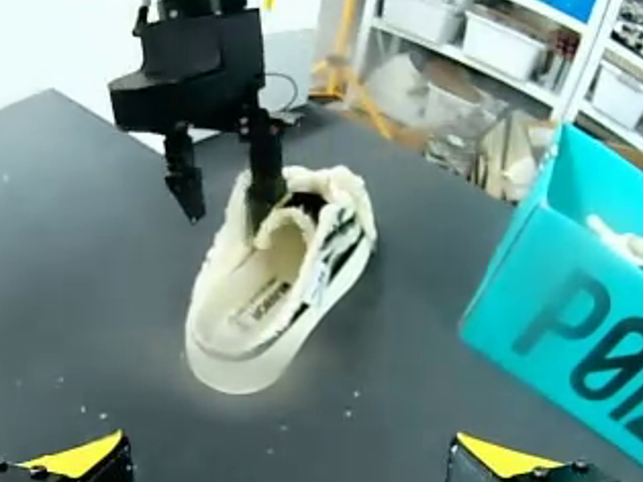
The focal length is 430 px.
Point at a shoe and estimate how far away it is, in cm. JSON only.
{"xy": [262, 268], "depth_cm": 33.0}
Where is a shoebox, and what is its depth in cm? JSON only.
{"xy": [639, 362], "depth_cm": 26.2}
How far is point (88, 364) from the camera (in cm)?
30.3
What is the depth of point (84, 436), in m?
0.264
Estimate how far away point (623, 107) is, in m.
1.401
